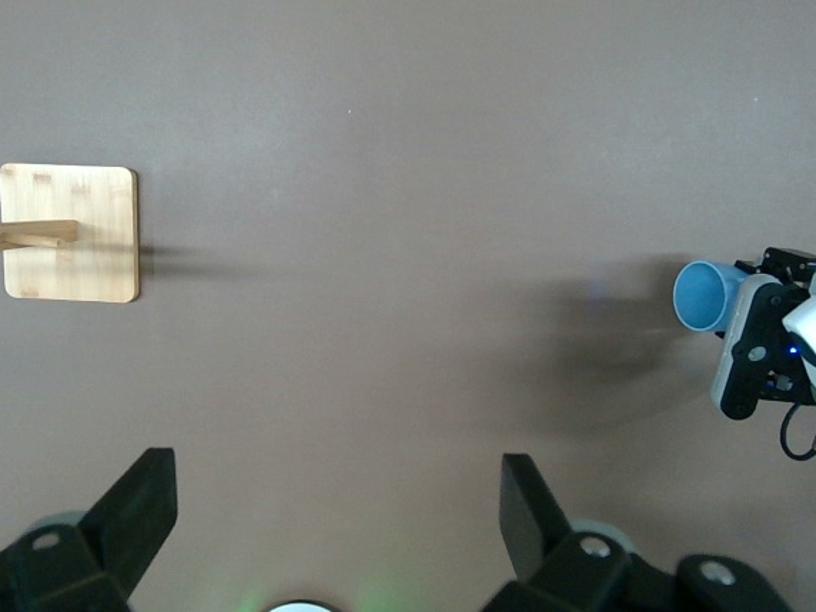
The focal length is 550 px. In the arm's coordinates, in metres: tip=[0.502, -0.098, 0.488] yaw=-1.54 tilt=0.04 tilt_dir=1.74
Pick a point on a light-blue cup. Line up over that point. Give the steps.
Light-blue cup: pixel (706, 287)
Where the gripper would land: (381, 289)
Gap right in the picture ≈ 0.294 m
Gap up in the picture ≈ 0.014 m
Picture right, in the arm's axes = (cos(yaw), sin(yaw)) = (cos(-1.54), sin(-1.54)) = (0.031, -1.000)
Picture up, in the arm's axes = (-sin(yaw), cos(yaw)) = (1.000, 0.031)
Move = gap right × picture right + gap up × picture up = 0.294 × (0.031, -1.000) + 0.014 × (1.000, 0.031) = (0.023, -0.294) m
New position = tip + move = (0.502, -0.098) + (0.023, -0.294) = (0.525, -0.392) m
Distance to move = √(0.023² + (-0.294)²) = 0.295 m
Lined up before moving (within 0.02 m)? 0.295 ≥ 0.02, so no
